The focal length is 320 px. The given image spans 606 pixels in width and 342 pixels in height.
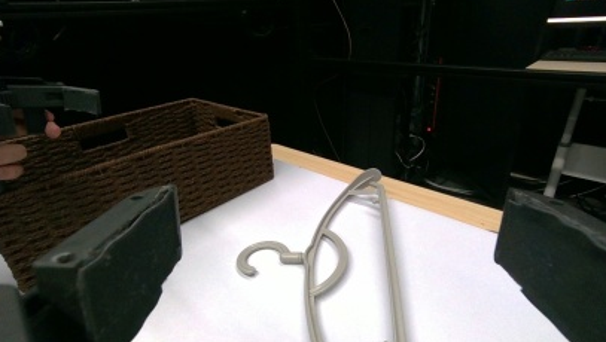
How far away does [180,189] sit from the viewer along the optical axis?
0.467 metres

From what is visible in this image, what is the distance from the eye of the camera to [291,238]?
0.440m

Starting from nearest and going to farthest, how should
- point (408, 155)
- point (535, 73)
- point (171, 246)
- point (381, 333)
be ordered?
point (171, 246) < point (381, 333) < point (535, 73) < point (408, 155)

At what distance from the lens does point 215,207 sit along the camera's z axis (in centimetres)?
51.7

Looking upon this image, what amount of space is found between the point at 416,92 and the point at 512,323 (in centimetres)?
158.2

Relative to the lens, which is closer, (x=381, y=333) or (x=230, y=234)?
(x=381, y=333)

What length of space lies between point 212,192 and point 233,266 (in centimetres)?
15.0

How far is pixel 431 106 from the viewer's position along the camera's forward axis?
1.761 meters

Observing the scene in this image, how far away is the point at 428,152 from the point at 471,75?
0.812m

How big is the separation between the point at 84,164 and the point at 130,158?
0.247 meters

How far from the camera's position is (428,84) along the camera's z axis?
1727 millimetres

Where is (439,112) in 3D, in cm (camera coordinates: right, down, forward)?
(71.5, -30.7, 168.0)

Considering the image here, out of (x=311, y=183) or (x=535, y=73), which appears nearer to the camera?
(x=311, y=183)

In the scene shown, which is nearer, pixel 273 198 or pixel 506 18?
pixel 273 198

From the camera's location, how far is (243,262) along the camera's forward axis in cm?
39.5

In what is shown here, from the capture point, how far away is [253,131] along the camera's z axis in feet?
1.773

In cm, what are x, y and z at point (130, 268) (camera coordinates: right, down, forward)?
(-3.8, 2.2, 7.2)

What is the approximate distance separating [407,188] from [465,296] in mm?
266

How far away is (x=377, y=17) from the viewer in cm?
135.5

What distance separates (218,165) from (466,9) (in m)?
1.382

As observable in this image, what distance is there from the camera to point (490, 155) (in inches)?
57.48

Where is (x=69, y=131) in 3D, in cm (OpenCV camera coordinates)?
(-40.0, -6.8, 55.2)

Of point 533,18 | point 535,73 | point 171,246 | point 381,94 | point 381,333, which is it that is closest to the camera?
point 171,246
